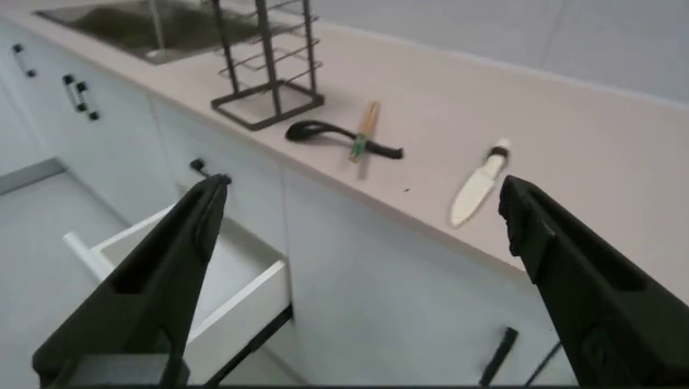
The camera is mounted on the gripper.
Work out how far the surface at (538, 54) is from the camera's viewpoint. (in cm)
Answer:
77.6 cm
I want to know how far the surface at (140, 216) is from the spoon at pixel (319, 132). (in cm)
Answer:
93.9 cm
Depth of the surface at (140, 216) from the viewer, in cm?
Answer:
115.6 cm
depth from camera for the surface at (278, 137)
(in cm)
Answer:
50.4 cm
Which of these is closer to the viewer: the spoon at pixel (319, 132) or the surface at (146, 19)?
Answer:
The spoon at pixel (319, 132)
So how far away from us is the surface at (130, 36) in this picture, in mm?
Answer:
1238 mm
